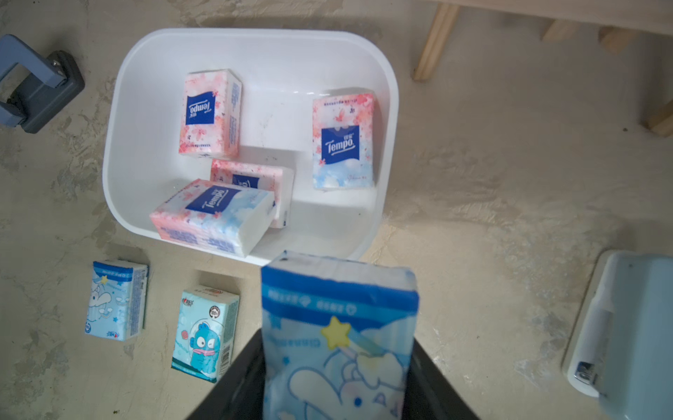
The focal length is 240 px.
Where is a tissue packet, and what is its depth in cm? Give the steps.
Pixel: (340, 308)
Edge pixels: (262, 335), (413, 335)
Size in the image = 413 - 262 = 151 px
Physical size ~ 4.5 cm
Distance from the camera = focal length * physical size / size in the image = 240 * 4.5 / 151 = 7.2 cm
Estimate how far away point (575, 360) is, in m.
0.183
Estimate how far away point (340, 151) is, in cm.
20.2
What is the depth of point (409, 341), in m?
0.068
